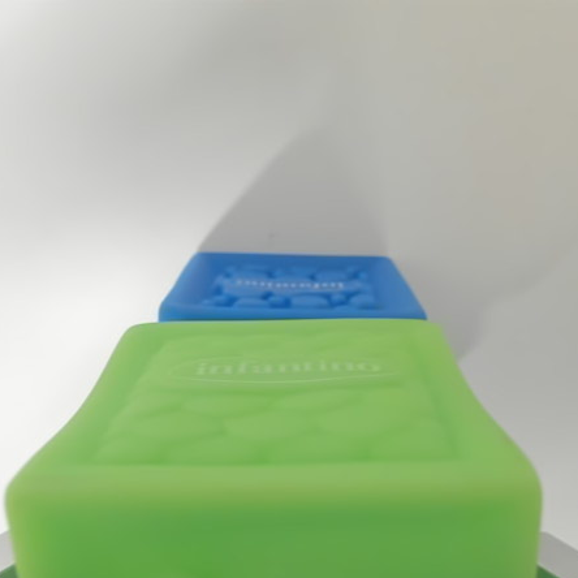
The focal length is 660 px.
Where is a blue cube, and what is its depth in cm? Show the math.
Position in the image: (220, 287)
Endpoints: (173, 287), (406, 284)
Size in the image = √((406 − 173)² + (287 − 284)²) = 233 px
Real size ≈ 5.3 cm
Depth = focal length × real size ÷ size in the image = 660 × 5.3 ÷ 233 = 15.0 cm
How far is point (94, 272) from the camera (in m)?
0.181
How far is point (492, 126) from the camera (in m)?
0.170
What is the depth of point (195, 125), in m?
0.170
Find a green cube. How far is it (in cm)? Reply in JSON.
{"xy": [197, 517], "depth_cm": 7.0}
